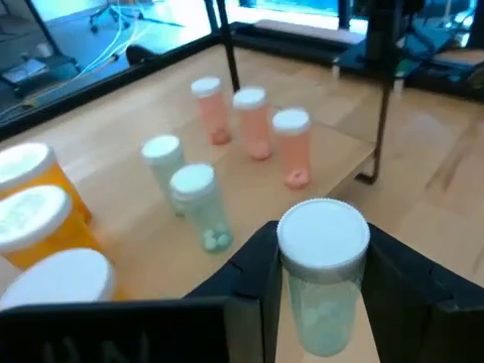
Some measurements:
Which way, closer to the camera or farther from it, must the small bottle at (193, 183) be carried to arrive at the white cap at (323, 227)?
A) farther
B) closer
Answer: B)
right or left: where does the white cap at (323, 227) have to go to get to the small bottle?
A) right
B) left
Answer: B)
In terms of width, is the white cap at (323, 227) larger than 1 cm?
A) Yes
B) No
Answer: A)
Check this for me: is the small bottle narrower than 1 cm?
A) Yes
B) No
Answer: B)
